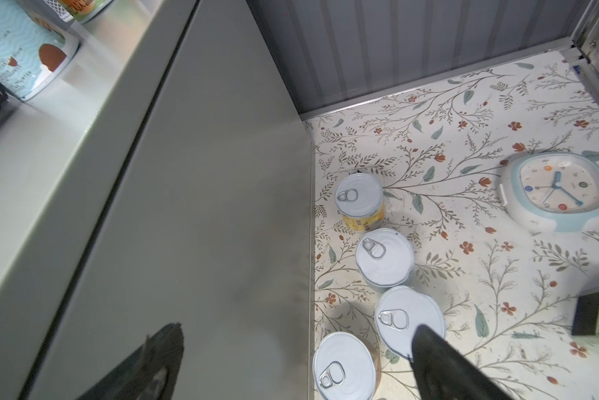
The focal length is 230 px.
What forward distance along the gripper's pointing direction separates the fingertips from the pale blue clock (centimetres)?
21 centimetres.
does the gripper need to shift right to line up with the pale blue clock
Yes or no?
Yes.
